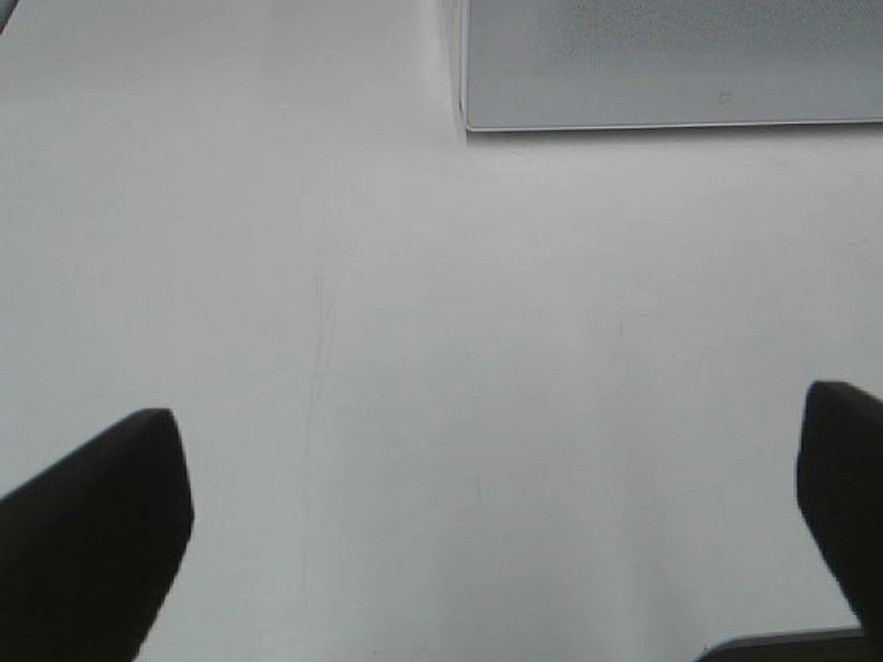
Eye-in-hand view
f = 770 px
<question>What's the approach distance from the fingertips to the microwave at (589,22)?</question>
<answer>Approx. 382 millimeters.</answer>
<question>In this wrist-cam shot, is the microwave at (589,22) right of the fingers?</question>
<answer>Yes.</answer>
